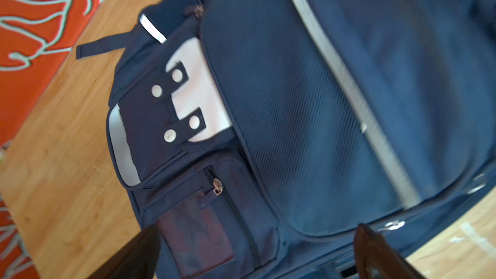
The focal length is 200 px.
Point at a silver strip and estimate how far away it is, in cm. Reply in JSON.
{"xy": [118, 137], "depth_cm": 28.0}
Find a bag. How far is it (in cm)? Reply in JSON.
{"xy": [318, 100], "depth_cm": 15.3}
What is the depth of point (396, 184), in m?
0.136
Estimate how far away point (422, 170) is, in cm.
13.0
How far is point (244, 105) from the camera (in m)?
0.194
